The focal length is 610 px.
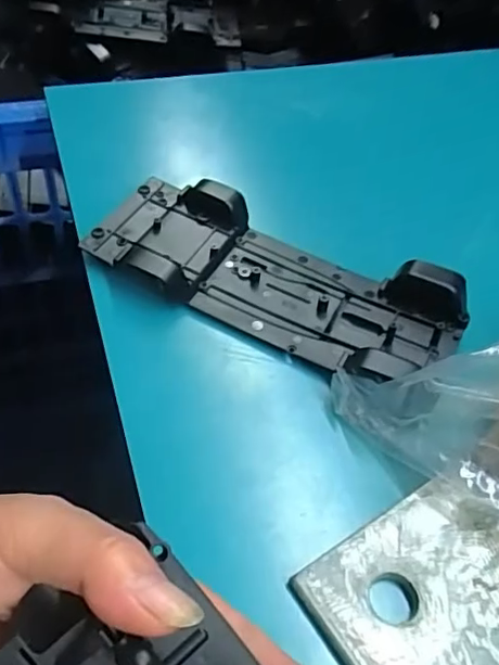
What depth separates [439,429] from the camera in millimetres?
264

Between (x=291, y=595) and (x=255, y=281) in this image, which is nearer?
(x=291, y=595)

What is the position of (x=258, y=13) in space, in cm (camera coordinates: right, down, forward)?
(0.9, -32.6, 62.5)

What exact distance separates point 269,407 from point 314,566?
7.5cm

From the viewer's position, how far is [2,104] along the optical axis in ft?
1.41

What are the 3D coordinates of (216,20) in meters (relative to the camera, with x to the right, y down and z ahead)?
(-0.031, -0.289, 0.565)

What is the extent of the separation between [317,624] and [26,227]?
0.42 m

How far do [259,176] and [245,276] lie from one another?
0.596ft

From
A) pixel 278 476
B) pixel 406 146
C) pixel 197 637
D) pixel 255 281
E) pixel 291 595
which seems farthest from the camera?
pixel 406 146

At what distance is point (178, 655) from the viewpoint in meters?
0.17

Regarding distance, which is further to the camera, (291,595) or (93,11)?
(93,11)

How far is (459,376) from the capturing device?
250 millimetres

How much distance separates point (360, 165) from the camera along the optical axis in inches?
19.31

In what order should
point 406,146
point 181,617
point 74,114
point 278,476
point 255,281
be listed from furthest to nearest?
1. point 406,146
2. point 74,114
3. point 255,281
4. point 278,476
5. point 181,617

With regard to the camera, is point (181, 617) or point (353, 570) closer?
point (181, 617)

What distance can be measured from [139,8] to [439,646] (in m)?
0.56

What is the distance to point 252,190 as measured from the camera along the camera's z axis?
0.49 m

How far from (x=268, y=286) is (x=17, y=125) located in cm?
25.0

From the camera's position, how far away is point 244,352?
299 mm

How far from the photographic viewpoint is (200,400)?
0.917 ft

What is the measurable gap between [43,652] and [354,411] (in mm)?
163

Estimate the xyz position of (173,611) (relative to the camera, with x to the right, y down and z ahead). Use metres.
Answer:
(-0.019, 0.070, 0.152)

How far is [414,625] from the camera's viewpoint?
0.737ft
